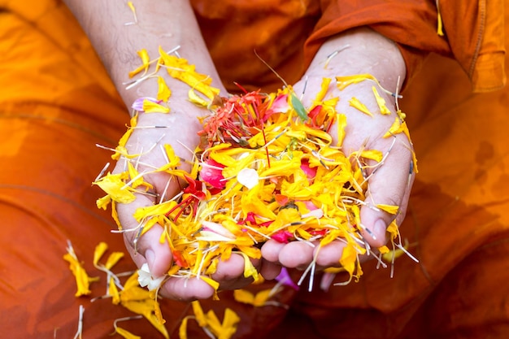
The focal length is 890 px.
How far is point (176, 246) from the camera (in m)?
0.559
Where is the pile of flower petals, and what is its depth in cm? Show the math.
Pixel: (259, 184)
Edge pixels: (101, 206), (381, 154)
Span in the image = sqrt((381 - 101)^2 + (206 - 154)^2) = 285 px
Actual span: about 18.4 cm
Distance = focal length * actual span / span in the image = 890 * 18.4 / 285 = 57.5 cm
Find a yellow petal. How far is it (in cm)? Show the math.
Pixel: (353, 80)
Edge pixels: (336, 82), (376, 78)
Span in the image = sqrt((376 - 336)^2 + (82 - 78)^2) = 40 px
Actual span: about 2.8 cm
Distance = focal length * actual span / span in the image = 890 * 2.8 / 40 = 62.3 cm
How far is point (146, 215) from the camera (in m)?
0.556
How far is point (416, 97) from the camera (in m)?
0.734
